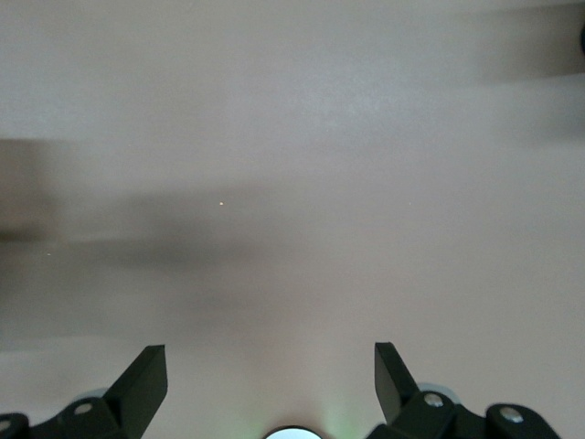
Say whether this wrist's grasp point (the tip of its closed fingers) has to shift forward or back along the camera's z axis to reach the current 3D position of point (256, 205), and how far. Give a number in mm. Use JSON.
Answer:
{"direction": "forward", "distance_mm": 422}

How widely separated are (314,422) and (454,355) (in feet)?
0.976

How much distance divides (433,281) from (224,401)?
45.3 cm

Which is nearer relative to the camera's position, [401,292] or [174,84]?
[174,84]

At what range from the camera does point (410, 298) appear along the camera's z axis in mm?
624

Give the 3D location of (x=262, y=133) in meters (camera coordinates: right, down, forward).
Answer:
(-0.051, -0.139, 0.558)

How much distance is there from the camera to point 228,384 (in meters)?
0.669

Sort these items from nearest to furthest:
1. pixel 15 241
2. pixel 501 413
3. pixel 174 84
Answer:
pixel 501 413, pixel 174 84, pixel 15 241

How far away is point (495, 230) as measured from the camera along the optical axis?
593 millimetres

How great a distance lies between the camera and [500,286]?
617 mm

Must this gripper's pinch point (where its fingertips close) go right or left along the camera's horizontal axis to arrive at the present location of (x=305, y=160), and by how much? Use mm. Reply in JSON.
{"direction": "right", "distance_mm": 28}

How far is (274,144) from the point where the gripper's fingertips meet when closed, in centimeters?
43.8

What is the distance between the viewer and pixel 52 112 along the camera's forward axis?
0.552m

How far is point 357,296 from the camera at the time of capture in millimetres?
624

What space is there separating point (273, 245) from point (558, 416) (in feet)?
2.120

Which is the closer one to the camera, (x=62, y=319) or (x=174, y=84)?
(x=174, y=84)

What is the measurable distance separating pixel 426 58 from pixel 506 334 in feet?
1.647

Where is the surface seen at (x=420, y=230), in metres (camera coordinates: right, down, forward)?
(0.212, 0.015, 0.594)

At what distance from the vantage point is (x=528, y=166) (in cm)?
56.7

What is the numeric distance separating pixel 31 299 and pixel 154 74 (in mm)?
457

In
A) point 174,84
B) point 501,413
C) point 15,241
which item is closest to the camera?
point 501,413

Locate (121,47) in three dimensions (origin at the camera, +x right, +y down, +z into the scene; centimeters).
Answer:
(-26.2, -26.2, 52.9)

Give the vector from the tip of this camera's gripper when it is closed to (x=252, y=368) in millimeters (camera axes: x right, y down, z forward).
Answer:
(-68, 216, 496)

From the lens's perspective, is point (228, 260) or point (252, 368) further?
point (252, 368)

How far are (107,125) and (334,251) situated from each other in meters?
0.419

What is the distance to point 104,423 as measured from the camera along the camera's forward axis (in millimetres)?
97

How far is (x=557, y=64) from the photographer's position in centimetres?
52.9
